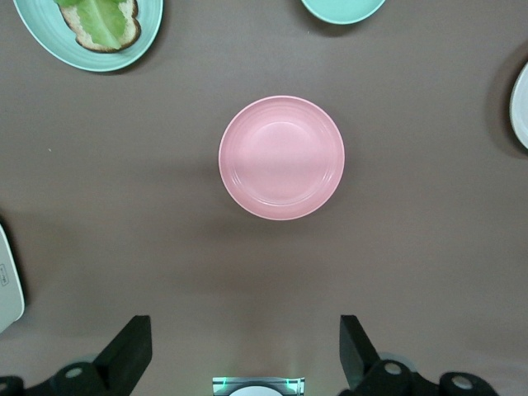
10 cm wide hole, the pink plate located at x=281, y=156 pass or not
No

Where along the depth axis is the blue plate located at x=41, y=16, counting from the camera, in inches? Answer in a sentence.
The blue plate located at x=41, y=16 has a depth from the camera of 17.5 in.

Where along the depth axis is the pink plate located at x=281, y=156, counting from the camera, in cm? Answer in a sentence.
The pink plate located at x=281, y=156 appears at a camera distance of 52.2 cm.

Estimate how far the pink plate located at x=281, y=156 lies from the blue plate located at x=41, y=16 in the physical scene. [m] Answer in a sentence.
The blue plate located at x=41, y=16 and the pink plate located at x=281, y=156 sit about 0.394 m from each other.

